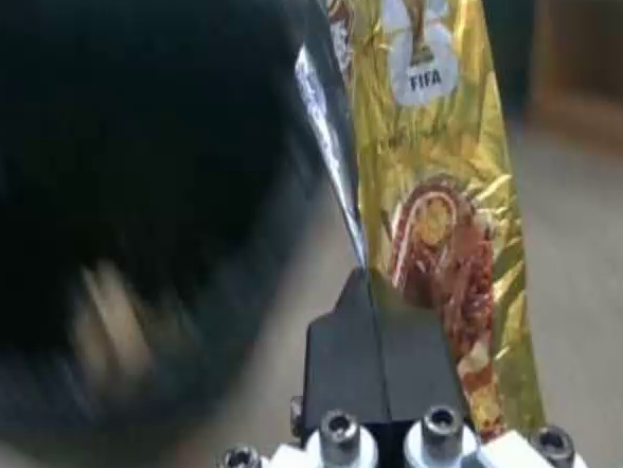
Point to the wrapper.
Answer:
[429,162]

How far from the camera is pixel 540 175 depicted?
1.086 m

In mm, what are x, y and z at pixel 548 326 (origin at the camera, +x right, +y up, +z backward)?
(317, -92, -683)

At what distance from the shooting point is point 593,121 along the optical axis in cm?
116.5

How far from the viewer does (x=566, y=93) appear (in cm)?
127.6

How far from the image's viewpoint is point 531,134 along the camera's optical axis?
1291mm

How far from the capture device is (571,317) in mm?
693

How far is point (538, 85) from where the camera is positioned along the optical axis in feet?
4.154

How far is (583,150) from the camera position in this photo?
1180mm

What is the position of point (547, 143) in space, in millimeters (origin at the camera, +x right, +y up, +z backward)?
(567, 163, -1232)

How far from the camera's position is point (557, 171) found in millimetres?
1090
